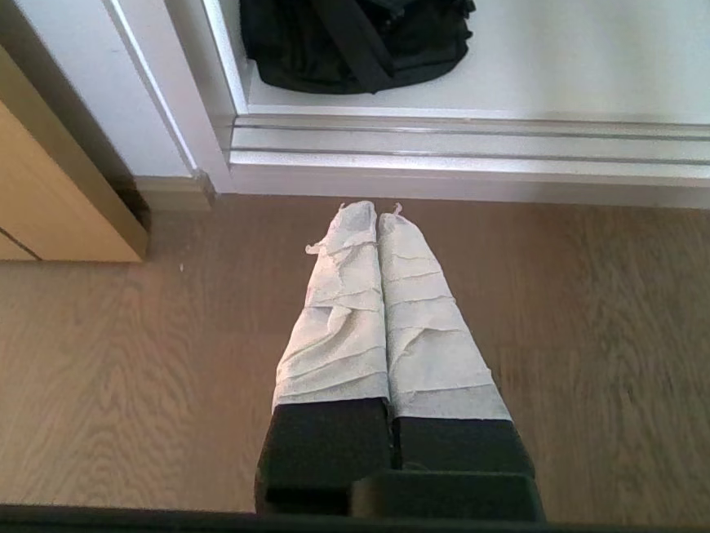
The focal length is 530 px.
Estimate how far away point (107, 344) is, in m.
0.739
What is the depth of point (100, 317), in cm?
75.6
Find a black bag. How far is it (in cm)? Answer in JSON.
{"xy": [352, 10], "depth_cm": 70.7}
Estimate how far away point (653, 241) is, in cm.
77.8
